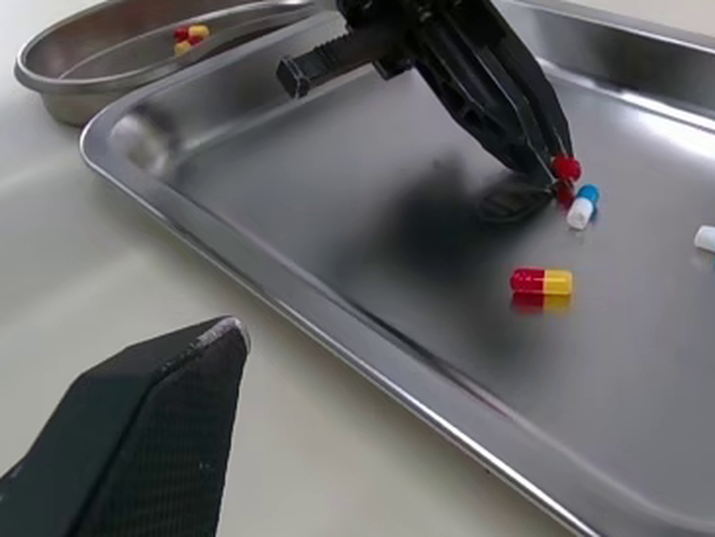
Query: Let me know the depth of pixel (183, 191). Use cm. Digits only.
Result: 30
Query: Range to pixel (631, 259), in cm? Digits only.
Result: 23
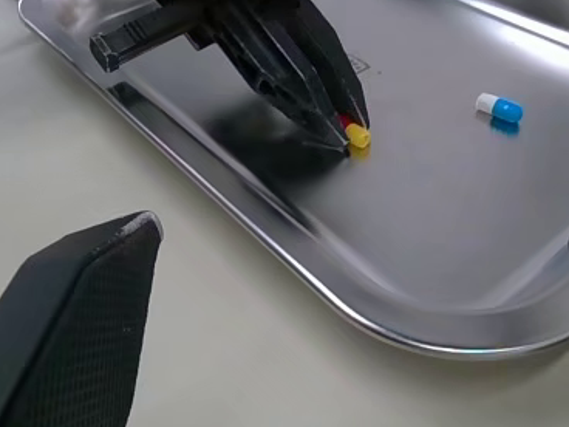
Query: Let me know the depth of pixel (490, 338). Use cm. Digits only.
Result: 14
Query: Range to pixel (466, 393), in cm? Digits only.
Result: 15
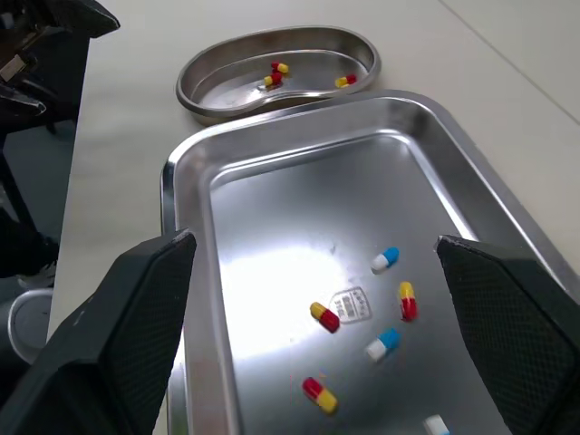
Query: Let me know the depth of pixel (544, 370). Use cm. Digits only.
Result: 6
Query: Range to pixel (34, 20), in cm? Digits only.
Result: 23
